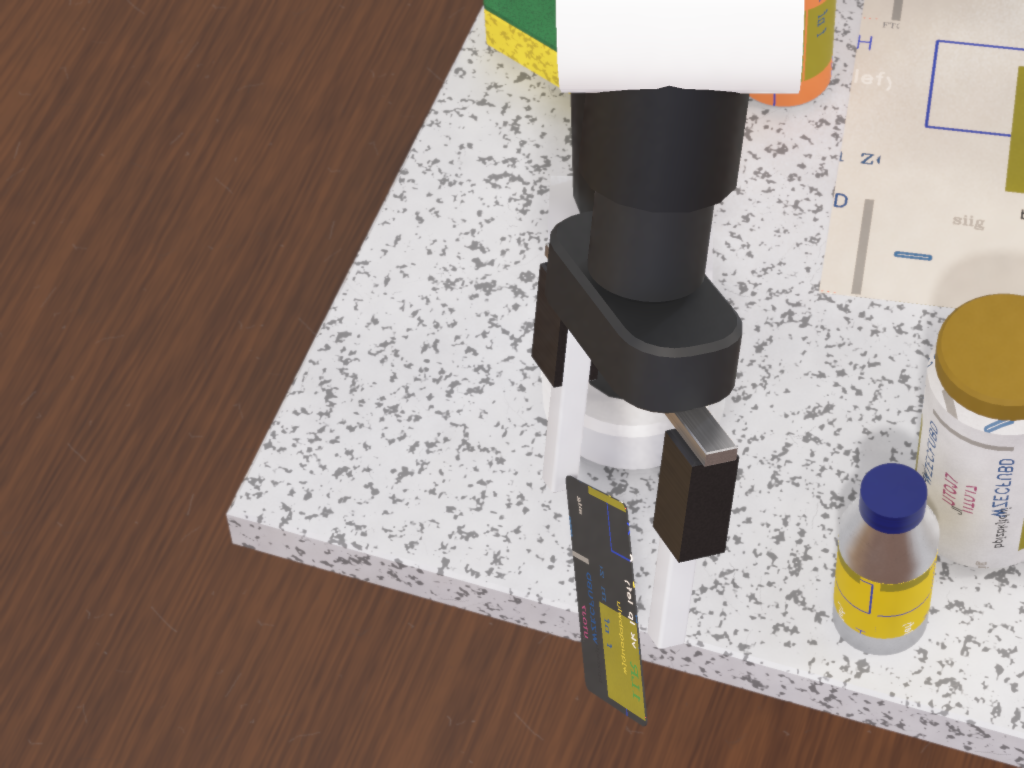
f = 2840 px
**Question:** distance from camera to the bottle at [886, 562]?
A: 1.3m
B: 0.7m
**Answer:** A

**Question:** How much is the distance from pixel [697, 380] to pixel [629, 568]?
A: 0.2m
B: 0.5m
C: 0.1m
D: 0.3m
**Answer:** C

**Question:** Which one is closer up, pixel [974, 493] or the card at [606, 598]?
A: the card at [606, 598]
B: pixel [974, 493]
**Answer:** A

**Question:** What's the extra depth of pixel [546, 57] beyond pixel [697, 380]?
A: 0.6m
B: 1.2m
**Answer:** A

**Question:** Depth reading at pixel [629, 568]?
A: 1.0m
B: 2.2m
**Answer:** A

